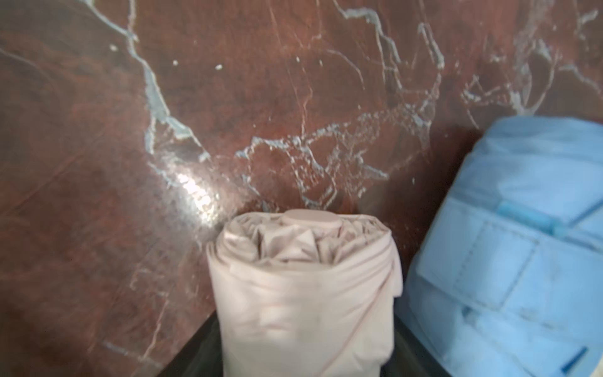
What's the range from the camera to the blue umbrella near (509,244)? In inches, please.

I'd say 2.7 inches.

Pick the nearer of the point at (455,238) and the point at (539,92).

Looks like the point at (455,238).

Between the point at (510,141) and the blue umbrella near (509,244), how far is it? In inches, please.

Around 1.3 inches.

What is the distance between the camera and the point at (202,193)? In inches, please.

Somewhere near 3.5 inches.

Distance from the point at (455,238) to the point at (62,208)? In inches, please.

Straight line: 6.0 inches.

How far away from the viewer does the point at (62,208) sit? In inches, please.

I'd say 3.3 inches.

